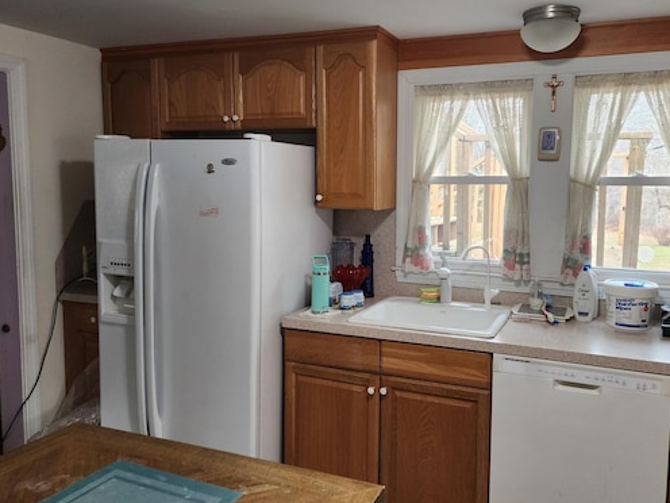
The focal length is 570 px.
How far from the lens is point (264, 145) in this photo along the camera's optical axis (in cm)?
229

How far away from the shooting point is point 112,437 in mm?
1457

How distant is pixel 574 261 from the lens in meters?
2.53

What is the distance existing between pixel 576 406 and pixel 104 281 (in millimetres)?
1995

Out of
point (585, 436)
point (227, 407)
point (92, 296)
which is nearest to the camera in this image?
point (585, 436)

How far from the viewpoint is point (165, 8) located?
7.43 feet

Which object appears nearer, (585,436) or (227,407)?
(585,436)

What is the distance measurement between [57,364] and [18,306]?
0.38m

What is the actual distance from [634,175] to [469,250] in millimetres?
781

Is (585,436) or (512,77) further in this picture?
(512,77)

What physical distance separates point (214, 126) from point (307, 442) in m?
1.55

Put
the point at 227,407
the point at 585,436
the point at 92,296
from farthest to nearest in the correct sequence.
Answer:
the point at 92,296, the point at 227,407, the point at 585,436

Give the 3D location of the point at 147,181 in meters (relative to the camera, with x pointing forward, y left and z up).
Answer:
(2.37, 0.76, 0.28)

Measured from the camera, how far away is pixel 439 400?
88.8 inches

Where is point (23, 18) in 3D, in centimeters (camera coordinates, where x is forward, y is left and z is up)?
(248, 131, 99)

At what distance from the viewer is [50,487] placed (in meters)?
1.23

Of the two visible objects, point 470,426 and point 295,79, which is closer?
point 470,426

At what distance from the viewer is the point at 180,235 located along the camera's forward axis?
239cm

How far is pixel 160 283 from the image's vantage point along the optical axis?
244 centimetres

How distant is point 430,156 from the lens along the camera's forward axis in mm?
2758

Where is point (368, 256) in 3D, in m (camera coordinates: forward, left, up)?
(2.90, -0.17, -0.02)

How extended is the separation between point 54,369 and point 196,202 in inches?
51.1

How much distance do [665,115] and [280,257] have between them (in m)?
1.73
